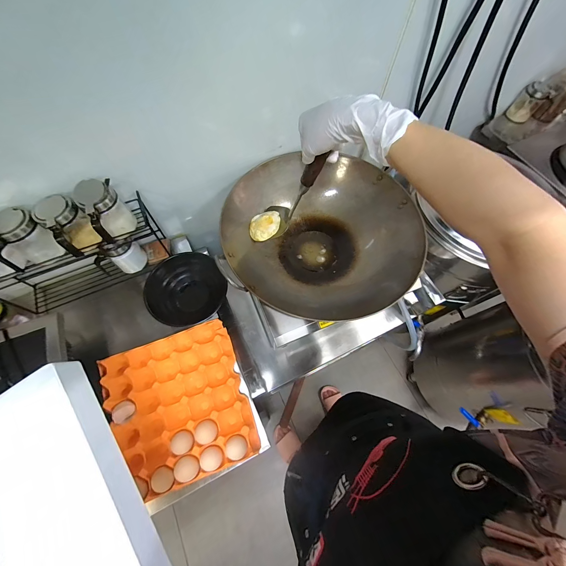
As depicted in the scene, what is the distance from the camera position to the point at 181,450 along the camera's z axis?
516 mm

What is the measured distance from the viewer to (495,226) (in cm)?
24.9

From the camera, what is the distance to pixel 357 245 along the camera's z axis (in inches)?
27.63

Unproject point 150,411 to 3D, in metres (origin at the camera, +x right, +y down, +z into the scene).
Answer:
(-0.294, 0.285, 0.576)

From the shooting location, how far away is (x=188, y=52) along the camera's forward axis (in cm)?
72.9

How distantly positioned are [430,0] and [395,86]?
0.154 metres

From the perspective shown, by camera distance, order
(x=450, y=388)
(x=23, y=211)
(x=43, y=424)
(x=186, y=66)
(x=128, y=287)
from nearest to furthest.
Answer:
(x=43, y=424) < (x=23, y=211) < (x=186, y=66) < (x=128, y=287) < (x=450, y=388)

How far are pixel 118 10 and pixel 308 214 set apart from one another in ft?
2.256

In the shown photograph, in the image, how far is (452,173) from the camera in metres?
0.251

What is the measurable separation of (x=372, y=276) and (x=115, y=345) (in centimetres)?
84.0

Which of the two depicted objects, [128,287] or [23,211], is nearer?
[23,211]

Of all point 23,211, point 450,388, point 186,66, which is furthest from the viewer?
point 450,388

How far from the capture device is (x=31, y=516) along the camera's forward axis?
33.1 cm

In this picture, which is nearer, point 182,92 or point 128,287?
point 182,92

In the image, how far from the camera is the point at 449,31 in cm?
59.7

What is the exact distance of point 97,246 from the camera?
0.597 metres

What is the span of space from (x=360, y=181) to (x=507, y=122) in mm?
715

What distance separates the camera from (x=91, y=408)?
32.0cm

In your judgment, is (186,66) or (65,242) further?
(186,66)

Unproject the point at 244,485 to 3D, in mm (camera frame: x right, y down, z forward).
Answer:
(-172, 914, 1178)

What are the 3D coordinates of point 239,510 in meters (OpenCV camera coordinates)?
(-0.189, 0.994, 1.138)

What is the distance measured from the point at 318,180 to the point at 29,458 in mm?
787

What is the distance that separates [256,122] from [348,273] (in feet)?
1.828
